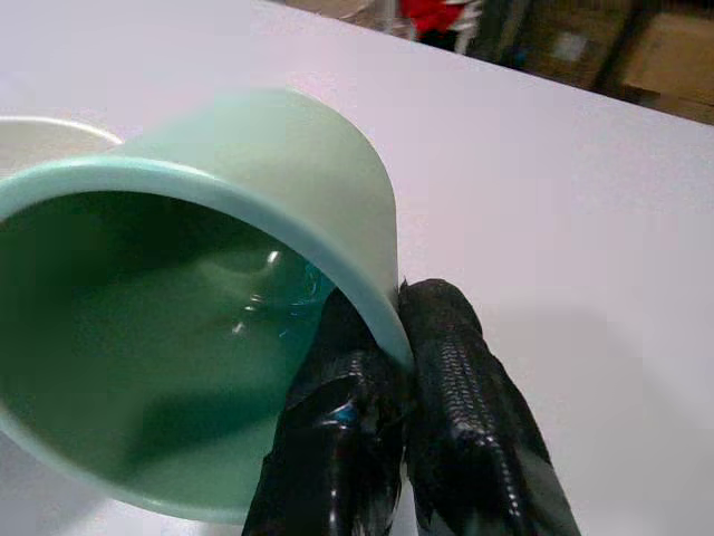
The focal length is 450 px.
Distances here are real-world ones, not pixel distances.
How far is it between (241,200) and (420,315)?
0.107 ft

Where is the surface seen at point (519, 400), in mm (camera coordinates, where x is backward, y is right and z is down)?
(-62, 22, 19)

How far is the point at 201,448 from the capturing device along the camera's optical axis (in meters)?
0.100

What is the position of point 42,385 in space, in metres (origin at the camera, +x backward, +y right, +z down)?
(-0.083, -0.058, 0.023)

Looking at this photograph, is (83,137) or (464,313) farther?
(83,137)

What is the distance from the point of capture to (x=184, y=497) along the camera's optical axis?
3.48 inches

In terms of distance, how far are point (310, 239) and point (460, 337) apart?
0.084ft

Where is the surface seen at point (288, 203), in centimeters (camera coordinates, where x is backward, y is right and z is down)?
(-6.2, -0.9, -0.8)

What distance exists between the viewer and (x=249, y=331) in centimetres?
14.1

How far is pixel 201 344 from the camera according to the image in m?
0.131

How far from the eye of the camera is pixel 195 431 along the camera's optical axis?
0.104m

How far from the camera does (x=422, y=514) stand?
0.063m

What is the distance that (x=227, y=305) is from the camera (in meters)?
0.143

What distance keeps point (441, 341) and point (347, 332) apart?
1.4cm

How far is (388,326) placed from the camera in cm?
6.8

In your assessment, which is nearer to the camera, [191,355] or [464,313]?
[464,313]

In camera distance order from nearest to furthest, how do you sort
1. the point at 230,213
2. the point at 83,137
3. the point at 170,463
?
the point at 230,213 → the point at 170,463 → the point at 83,137

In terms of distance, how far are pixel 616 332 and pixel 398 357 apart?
0.600 feet

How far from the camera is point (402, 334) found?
0.229 feet

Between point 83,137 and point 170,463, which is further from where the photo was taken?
point 83,137

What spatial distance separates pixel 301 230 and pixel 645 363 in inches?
7.88

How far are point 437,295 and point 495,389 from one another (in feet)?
0.065

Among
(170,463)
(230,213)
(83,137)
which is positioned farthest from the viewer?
(83,137)
